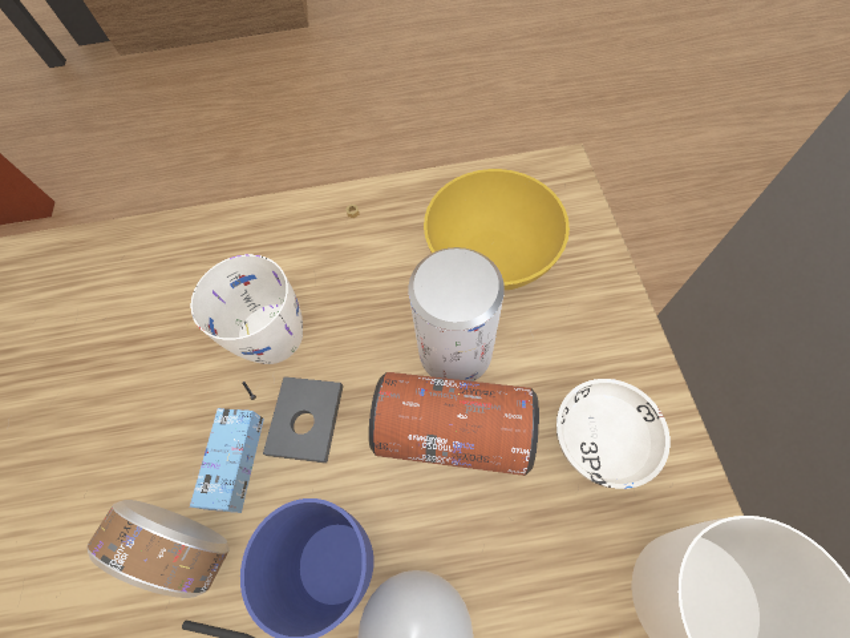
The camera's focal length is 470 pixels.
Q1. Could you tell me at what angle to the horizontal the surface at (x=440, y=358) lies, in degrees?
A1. 90 degrees.

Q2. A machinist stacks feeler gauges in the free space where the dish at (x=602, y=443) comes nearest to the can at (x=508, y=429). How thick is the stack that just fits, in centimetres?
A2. 2.0 cm.

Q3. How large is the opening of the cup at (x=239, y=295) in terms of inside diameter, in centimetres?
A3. 7.6 cm.

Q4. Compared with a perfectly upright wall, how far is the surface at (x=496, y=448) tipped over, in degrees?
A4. 49 degrees.

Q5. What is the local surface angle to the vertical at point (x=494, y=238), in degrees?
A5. 90 degrees.

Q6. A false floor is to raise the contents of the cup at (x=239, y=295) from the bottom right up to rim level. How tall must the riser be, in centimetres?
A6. 7.1 cm.

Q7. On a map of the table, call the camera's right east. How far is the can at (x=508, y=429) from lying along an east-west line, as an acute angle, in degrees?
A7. 8 degrees.

